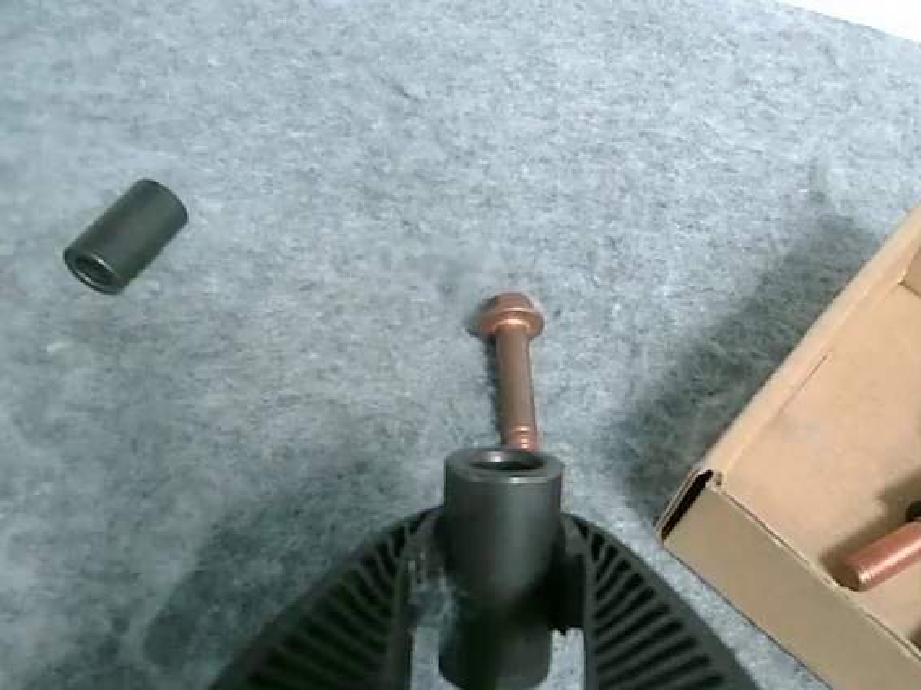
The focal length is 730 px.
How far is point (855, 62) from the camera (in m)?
0.35
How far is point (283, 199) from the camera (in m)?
0.24
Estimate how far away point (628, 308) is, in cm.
24.1
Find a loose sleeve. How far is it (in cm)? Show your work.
Location: (124, 236)
Edges: (82, 281), (171, 191)
Apparent size = √((171 - 82)² + (281 - 191)²) = 127 px
True size ≈ 3.7 cm
Depth = focal length · true size / apparent size = 730 · 3.7 / 127 = 21.3 cm
